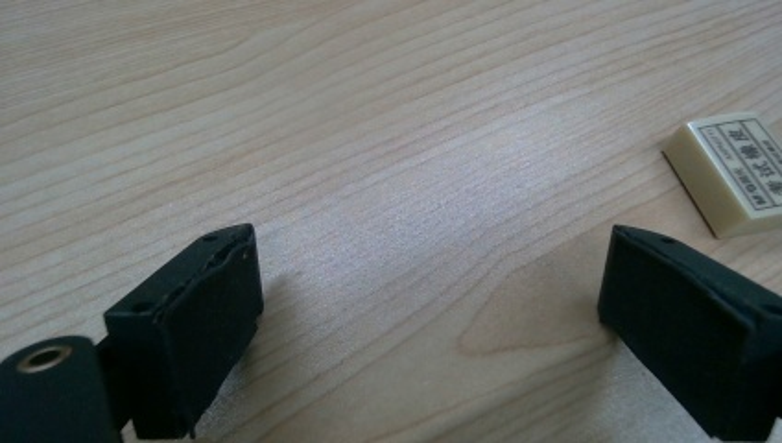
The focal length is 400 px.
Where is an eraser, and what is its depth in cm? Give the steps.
Pixel: (723, 152)
Endpoints: (716, 118), (739, 233)
Size in pixels = sqrt((739 - 716)^2 + (233 - 118)^2) = 117 px
Actual size: about 3.3 cm
Depth = focal length * actual size / size in pixels = 400 * 3.3 / 117 = 11.3 cm
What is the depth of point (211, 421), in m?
0.09
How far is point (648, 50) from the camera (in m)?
0.14
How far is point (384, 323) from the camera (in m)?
0.10
